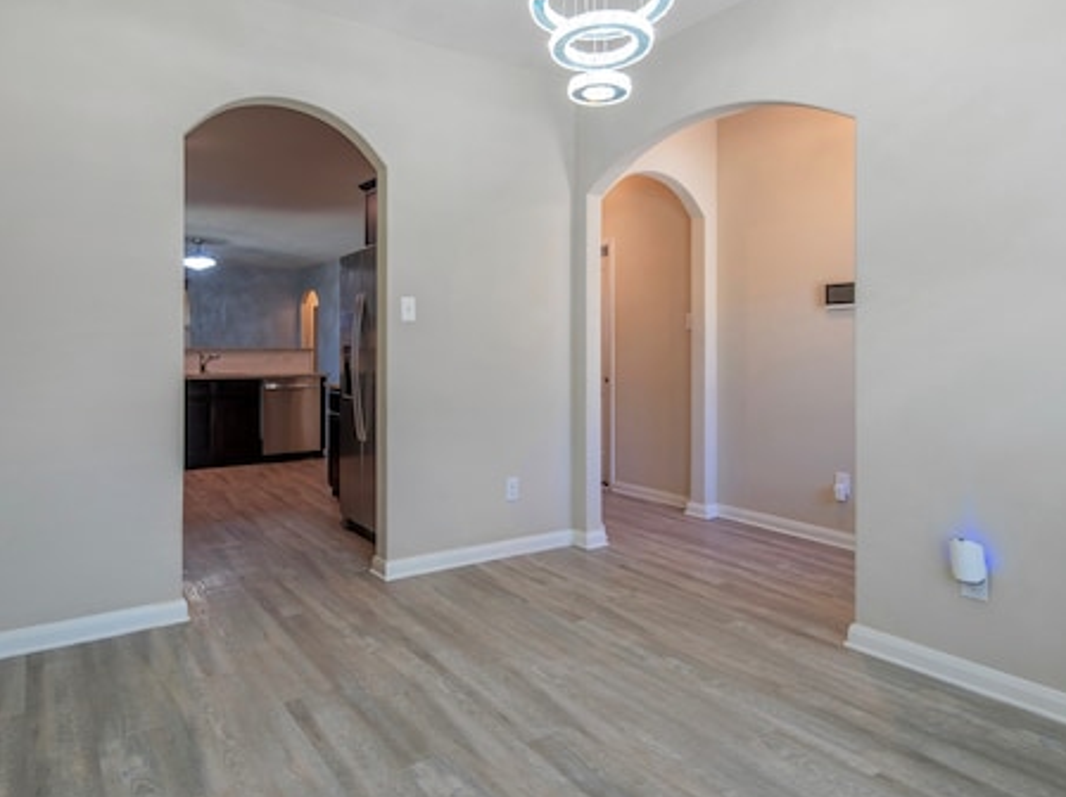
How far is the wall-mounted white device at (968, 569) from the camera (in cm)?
244.5
